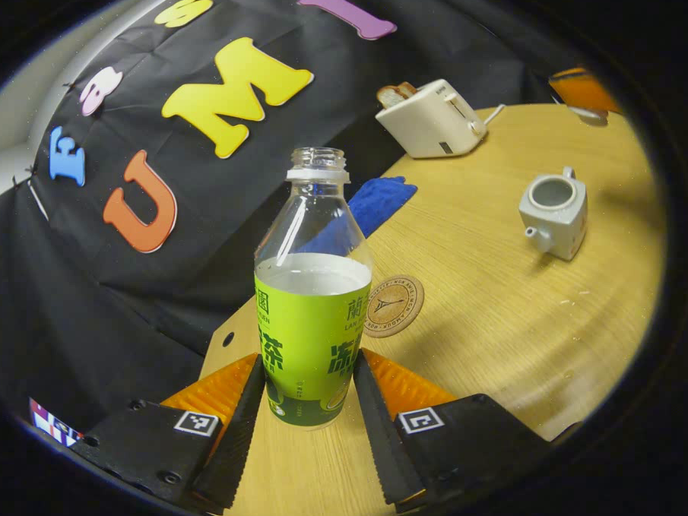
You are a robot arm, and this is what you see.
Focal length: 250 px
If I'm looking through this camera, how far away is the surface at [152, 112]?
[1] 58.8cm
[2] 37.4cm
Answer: [2] 37.4cm
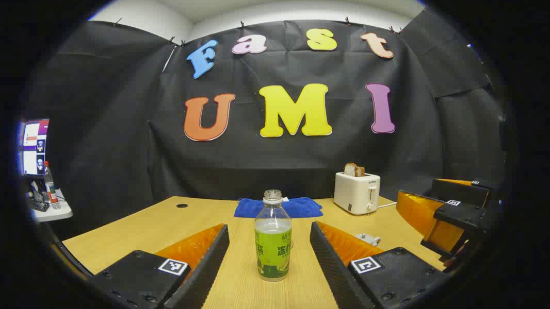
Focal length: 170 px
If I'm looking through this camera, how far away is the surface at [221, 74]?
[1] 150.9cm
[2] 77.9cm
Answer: [2] 77.9cm
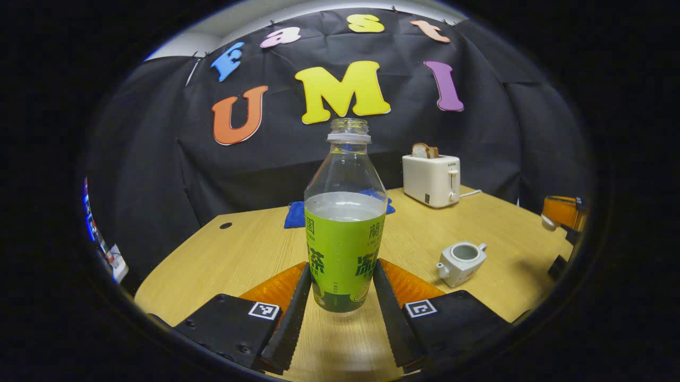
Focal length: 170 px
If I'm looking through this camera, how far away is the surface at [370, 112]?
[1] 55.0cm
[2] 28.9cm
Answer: [1] 55.0cm
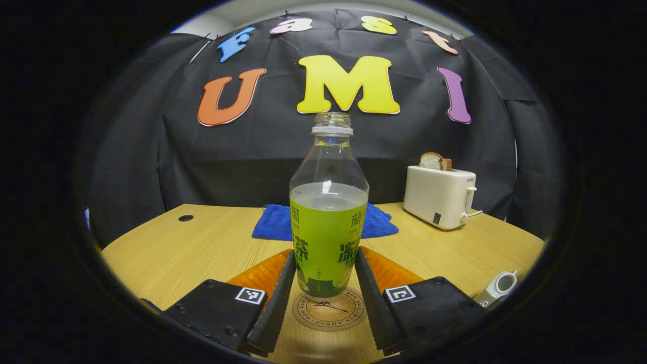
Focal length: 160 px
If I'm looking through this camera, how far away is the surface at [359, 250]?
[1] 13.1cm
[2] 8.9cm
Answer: [1] 13.1cm
